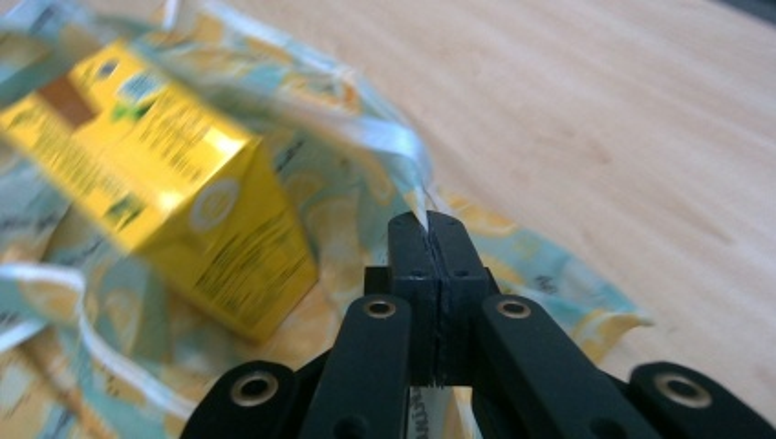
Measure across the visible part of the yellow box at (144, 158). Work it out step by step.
True size ≈ 11.5 cm
Endpoints: (48, 86), (311, 283)
Size in the image = √((311 − 48)² + (283 − 86)²) = 329 px
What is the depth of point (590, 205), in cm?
21.2
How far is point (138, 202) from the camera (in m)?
0.093
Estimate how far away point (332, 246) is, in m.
0.187
